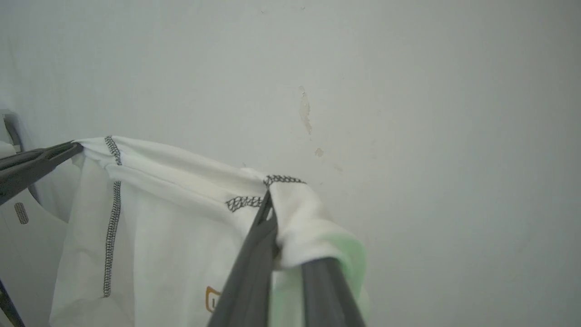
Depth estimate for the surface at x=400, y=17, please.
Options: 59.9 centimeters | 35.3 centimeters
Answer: 35.3 centimeters
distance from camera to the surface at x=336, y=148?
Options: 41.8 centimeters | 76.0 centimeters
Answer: 41.8 centimeters
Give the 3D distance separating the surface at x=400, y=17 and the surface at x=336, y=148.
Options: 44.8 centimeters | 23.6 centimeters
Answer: 23.6 centimeters
